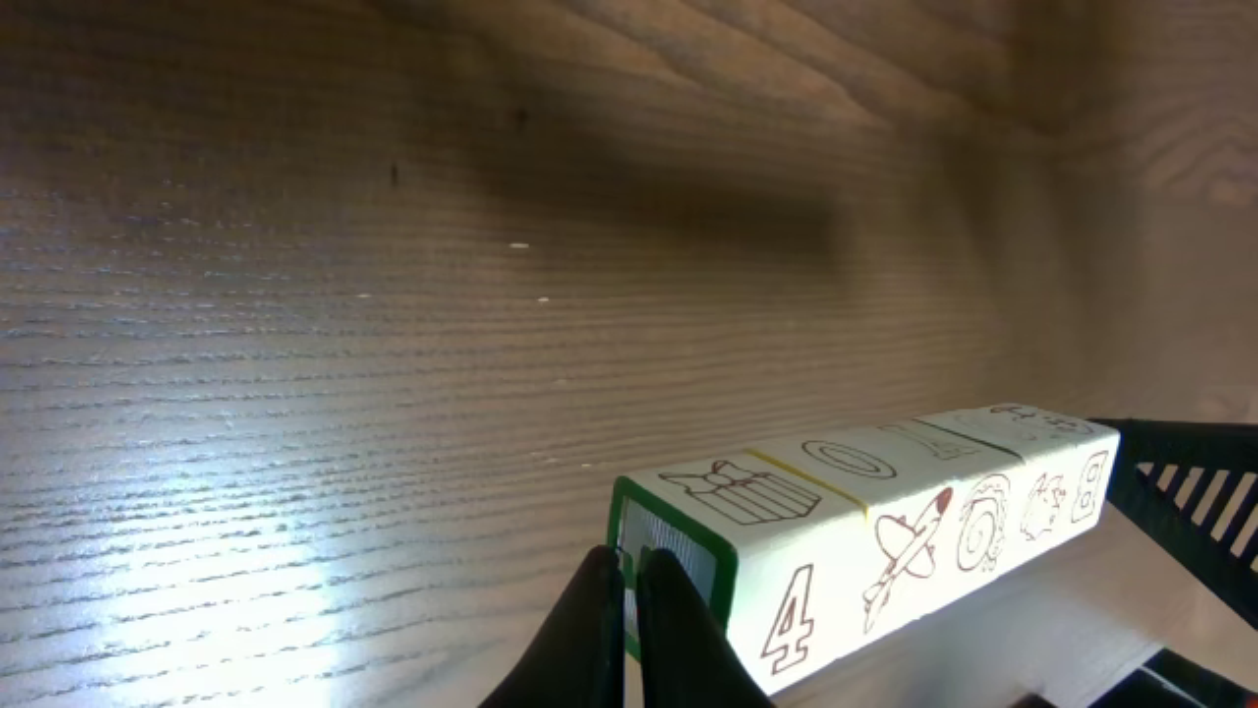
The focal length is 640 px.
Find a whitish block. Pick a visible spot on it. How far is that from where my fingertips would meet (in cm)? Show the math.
Where the fingertips would meet: pixel (626, 581), depth ≈ 9.5 cm
Whitish block: pixel (832, 530), depth ≈ 10.6 cm
Forward = object depth - fingertip depth = 10.6 - 9.5 = 1.1 cm
Right of the fingertips ≈ 3.4 cm
Down from the fingertips ≈ -0.5 cm
Straight-line distance = sqrt(forward^2 + right^2 + down^2) = sqrt(1.1^2 + 3.4^2 + (-0.5)^2) = 3.6 cm
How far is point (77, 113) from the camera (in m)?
0.125
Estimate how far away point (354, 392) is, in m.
0.166
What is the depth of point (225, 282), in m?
0.145
